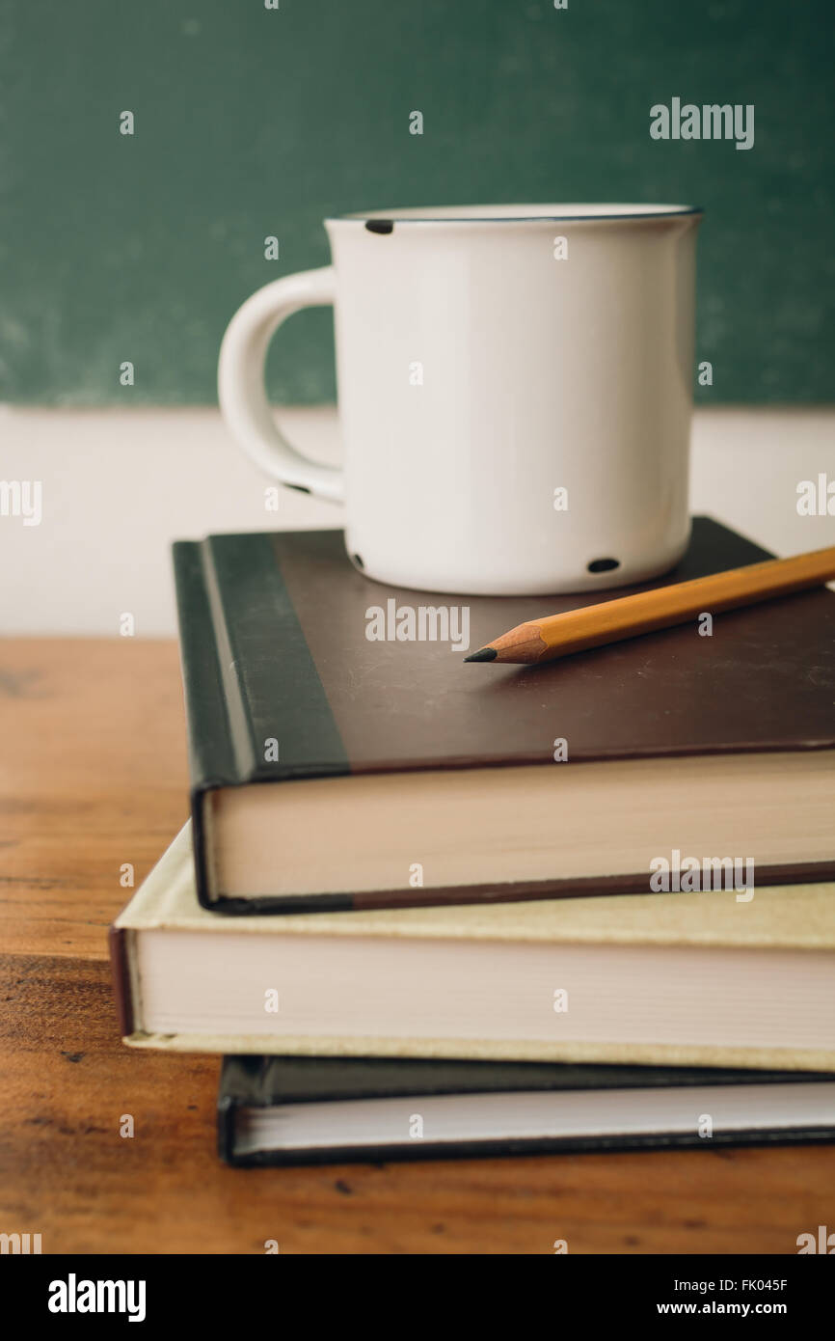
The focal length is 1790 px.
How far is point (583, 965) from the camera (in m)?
0.335
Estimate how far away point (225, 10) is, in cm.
54.6
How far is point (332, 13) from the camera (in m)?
0.544
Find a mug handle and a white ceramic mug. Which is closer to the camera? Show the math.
Mug handle: pixel (253, 389), depth ~ 45.7 cm
White ceramic mug: pixel (497, 391), depth ~ 39.8 cm
Compare the depths: 39.8 < 45.7
Closer: white ceramic mug
